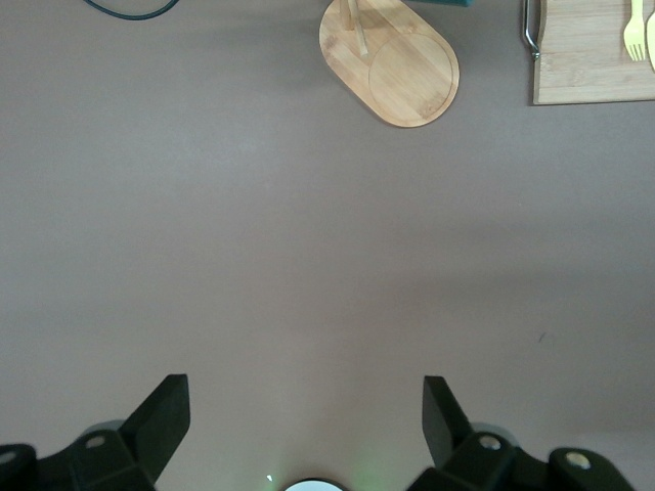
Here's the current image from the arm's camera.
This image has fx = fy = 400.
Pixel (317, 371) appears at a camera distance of 65.7 cm.
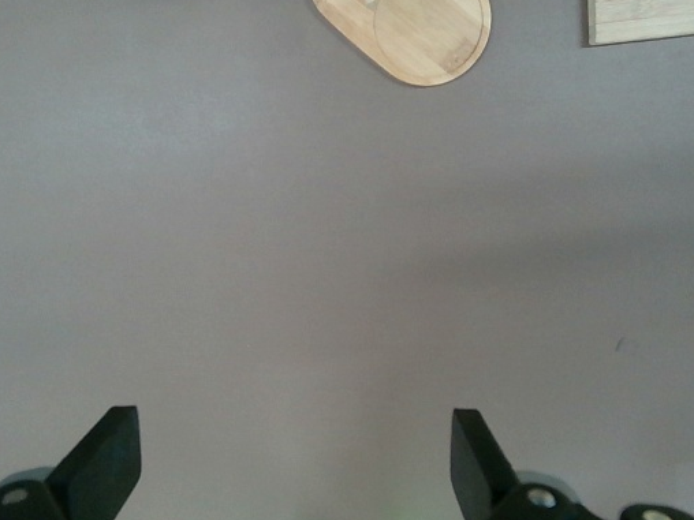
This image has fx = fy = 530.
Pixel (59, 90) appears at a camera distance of 59.0 cm.
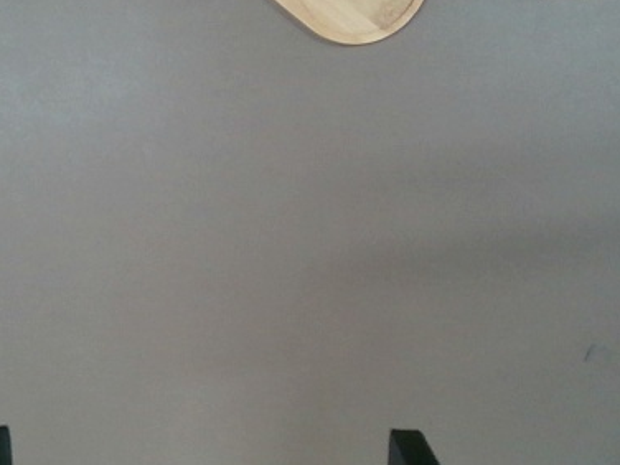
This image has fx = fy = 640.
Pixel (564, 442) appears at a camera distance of 71.1 cm.
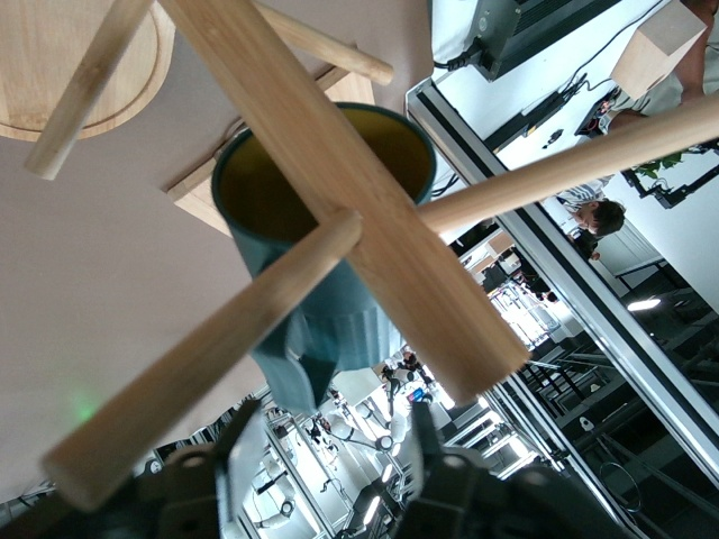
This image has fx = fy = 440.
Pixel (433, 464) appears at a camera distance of 11.4 cm.
